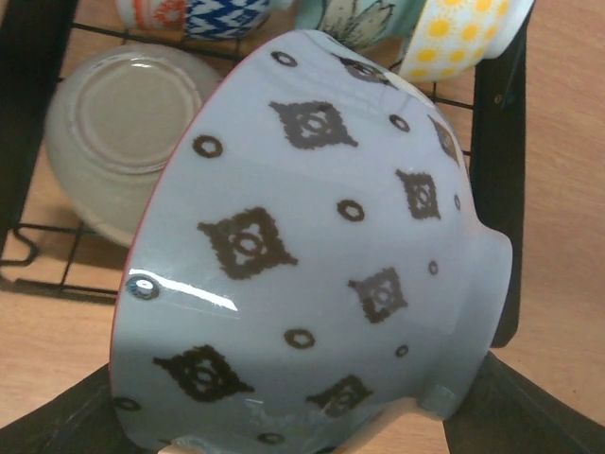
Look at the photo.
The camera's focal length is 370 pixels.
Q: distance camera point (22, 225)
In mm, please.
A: 209 millimetres or so.
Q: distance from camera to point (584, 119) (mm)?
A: Looks like 312 millimetres.
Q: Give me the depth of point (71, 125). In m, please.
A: It's about 0.163 metres away.
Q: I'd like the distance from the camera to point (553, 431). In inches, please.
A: 2.2 inches from the camera.
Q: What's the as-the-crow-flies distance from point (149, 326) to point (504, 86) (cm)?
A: ~25.4 centimetres
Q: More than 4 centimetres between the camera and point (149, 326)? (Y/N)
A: Y.
